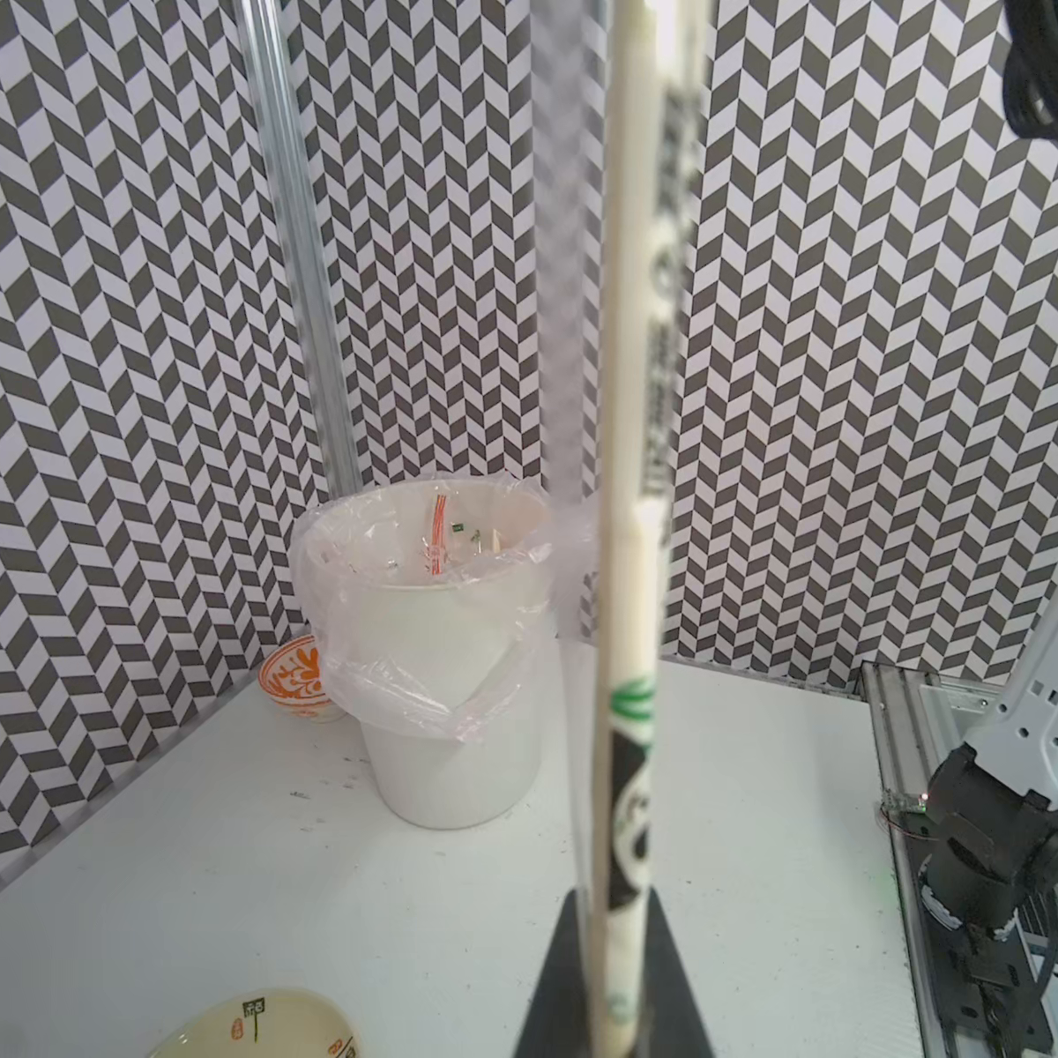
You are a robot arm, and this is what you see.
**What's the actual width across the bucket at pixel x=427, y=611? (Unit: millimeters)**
It's about 167 mm across.

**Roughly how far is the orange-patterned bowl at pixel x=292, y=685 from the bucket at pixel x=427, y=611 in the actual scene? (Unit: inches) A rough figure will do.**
Best guess: 11 in.

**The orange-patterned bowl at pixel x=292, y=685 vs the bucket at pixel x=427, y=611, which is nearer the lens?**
I'd say the bucket.

